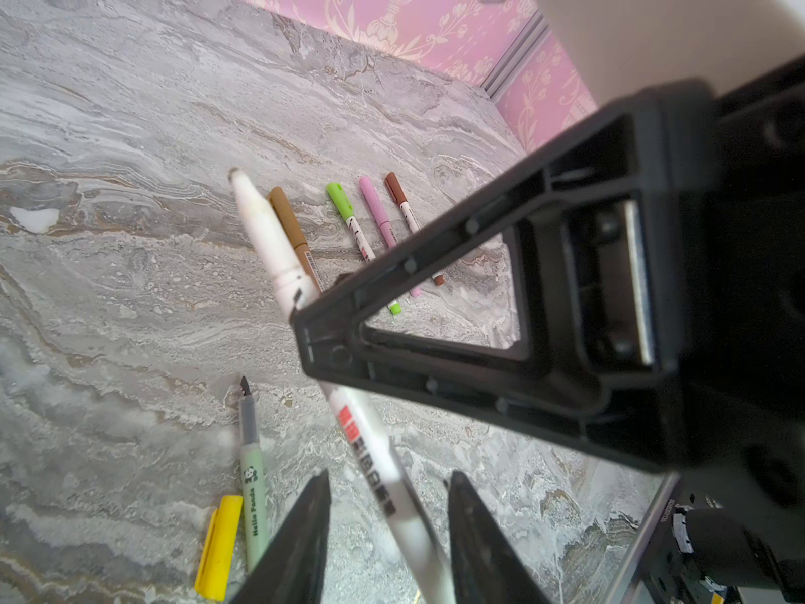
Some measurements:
Input: If the white pen at x=351, y=407 and the yellow cap at x=224, y=525 swapped places, which way would the yellow cap at x=224, y=525 have to move across the image, right or left? Return JSON.
Output: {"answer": "right"}
Input: Trimming the picture strip by strip from its top, does the lime green cap at x=334, y=187 survive longer than the white pen at x=351, y=407? Return JSON.
Output: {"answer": "no"}
Input: Turn the picture a quarter turn counterclockwise: would the white pen at x=351, y=407 be below or above the yellow cap at x=224, y=525? Return JSON.
Output: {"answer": "above"}
Input: If the picture were flipped upside down, would the lime green cap at x=334, y=187 be above the white pen at x=351, y=407? Return JSON.
Output: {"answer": "no"}
